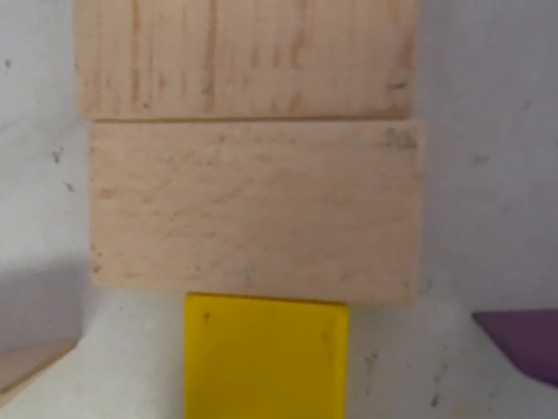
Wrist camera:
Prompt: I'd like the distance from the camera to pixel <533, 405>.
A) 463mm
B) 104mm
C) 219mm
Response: B

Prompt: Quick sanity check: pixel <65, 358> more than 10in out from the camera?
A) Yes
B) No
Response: B

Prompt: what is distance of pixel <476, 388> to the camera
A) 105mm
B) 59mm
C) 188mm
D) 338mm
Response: A

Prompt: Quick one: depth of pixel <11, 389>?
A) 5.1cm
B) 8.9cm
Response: B

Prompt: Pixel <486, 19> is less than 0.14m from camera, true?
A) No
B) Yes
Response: B

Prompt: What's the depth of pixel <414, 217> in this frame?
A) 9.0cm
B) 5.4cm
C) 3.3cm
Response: A

